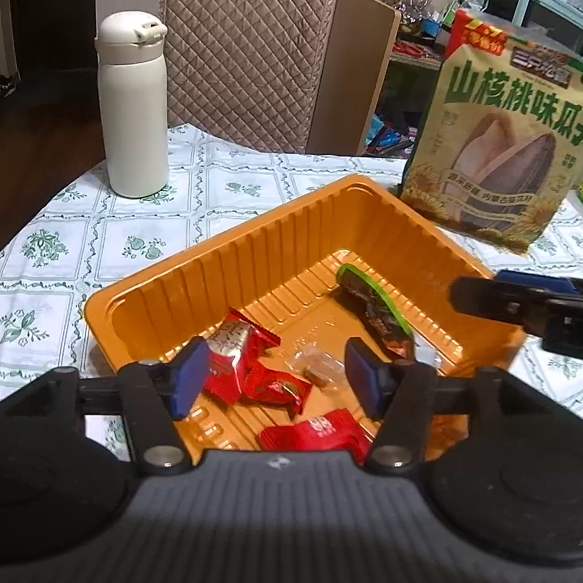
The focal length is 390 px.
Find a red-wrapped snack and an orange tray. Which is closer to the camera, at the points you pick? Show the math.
Red-wrapped snack: at (237, 342), depth: about 26.0 cm
Orange tray: at (272, 267), depth: about 32.0 cm
Depths: 26.0 < 32.0
Closer to the camera: red-wrapped snack
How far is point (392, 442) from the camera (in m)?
0.064
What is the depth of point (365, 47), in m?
0.887
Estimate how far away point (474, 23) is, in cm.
26.8
